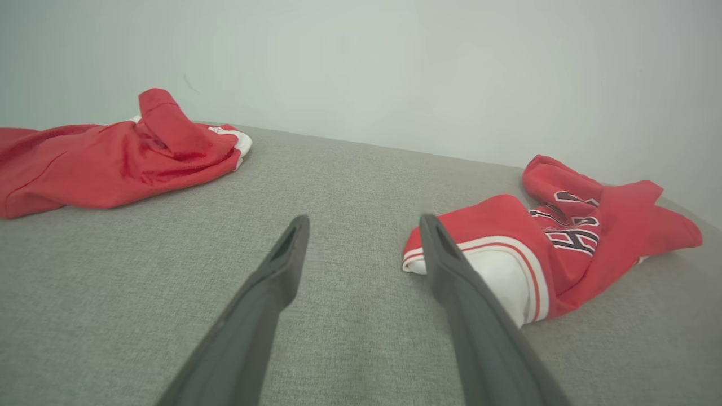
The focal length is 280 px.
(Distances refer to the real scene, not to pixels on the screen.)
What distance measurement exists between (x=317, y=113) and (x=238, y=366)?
641 mm

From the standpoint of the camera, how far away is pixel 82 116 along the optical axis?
25.07 inches

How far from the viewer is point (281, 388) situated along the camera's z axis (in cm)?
16.0

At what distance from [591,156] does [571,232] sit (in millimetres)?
614

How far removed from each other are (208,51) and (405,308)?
25.91 inches

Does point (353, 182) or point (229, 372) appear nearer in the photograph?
point (229, 372)

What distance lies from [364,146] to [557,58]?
0.481m

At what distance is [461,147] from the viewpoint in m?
0.671

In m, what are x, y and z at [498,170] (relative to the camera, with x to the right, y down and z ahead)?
(0.229, -0.076, 0.455)

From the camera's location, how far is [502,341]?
0.205 ft

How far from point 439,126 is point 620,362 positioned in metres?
0.551

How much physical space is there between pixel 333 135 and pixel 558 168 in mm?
461

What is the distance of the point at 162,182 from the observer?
10.50 inches

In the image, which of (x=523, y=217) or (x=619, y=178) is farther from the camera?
(x=619, y=178)

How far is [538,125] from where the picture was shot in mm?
638

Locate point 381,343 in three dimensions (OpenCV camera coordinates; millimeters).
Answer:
(13, 88, 187)

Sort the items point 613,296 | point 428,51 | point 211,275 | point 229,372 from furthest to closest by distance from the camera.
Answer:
point 428,51
point 613,296
point 211,275
point 229,372

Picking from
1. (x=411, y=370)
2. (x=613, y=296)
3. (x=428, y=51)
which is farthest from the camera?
(x=428, y=51)

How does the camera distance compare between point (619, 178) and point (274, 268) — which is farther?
point (619, 178)

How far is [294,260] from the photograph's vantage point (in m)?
0.086

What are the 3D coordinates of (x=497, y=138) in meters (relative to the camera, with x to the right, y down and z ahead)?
(0.329, -0.186, 0.657)

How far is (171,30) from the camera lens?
1.792 feet

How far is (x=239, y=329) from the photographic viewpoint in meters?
0.063
